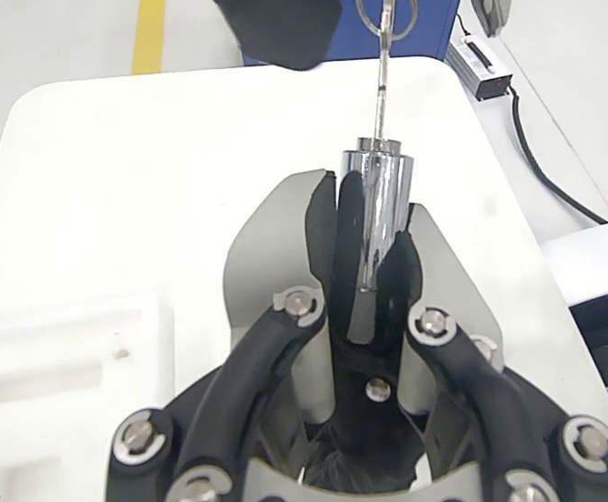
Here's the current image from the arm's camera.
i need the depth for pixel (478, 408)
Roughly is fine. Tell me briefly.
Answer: Roughly 7 centimetres.
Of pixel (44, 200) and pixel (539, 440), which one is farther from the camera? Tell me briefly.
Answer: Pixel (44, 200) is more distant.
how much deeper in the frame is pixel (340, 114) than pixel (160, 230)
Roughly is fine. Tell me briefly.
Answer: Pixel (340, 114) sits 8 centimetres further back.
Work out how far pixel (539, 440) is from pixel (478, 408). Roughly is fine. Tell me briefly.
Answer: It's about 1 centimetre.
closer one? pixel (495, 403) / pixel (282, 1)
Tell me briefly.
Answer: Pixel (495, 403) is the nearer one.
